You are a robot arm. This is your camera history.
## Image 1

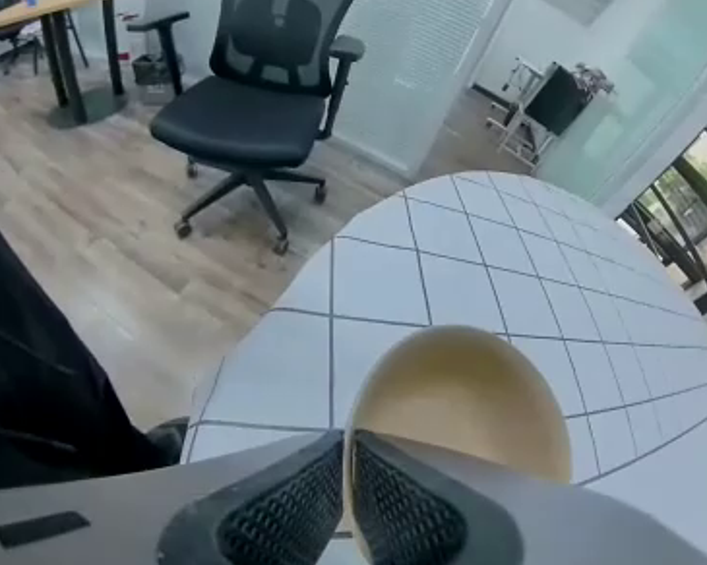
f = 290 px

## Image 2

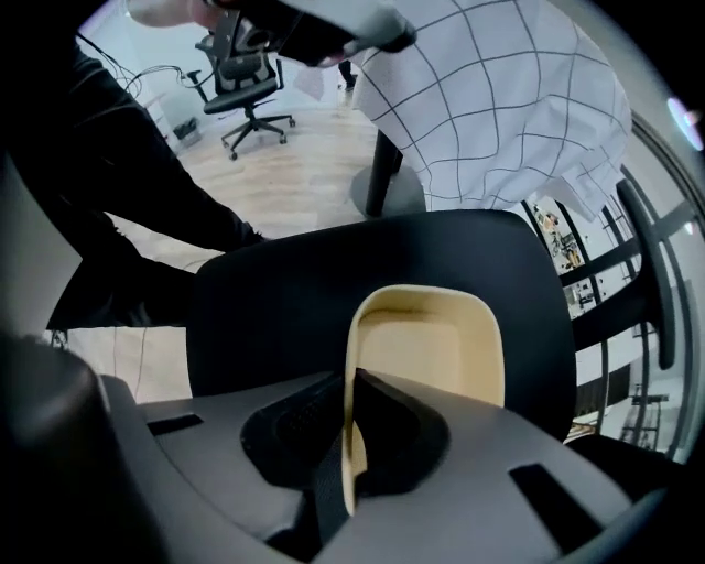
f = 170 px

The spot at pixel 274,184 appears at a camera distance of 788 mm.
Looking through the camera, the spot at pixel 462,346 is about 125 mm away.
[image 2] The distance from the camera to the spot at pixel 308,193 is 764 mm.
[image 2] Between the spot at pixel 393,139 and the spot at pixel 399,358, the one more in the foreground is the spot at pixel 399,358.
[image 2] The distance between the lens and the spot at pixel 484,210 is 202 mm.
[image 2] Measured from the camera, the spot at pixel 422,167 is 232 mm away.
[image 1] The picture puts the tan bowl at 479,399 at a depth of 136 mm.
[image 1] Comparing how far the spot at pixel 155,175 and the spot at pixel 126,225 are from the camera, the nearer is the spot at pixel 126,225.
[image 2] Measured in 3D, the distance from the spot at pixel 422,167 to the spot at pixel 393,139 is 77 mm.
